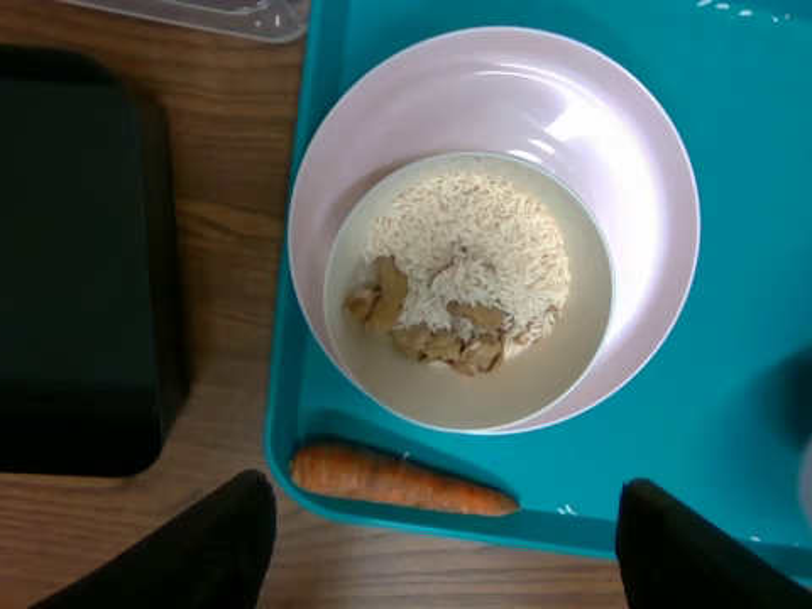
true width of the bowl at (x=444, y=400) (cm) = 12.1
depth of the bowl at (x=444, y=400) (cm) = 25.9
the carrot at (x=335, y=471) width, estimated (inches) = 0.9
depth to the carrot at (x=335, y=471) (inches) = 10.9
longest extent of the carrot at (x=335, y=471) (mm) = 118
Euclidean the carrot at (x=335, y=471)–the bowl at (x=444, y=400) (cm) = 6.9
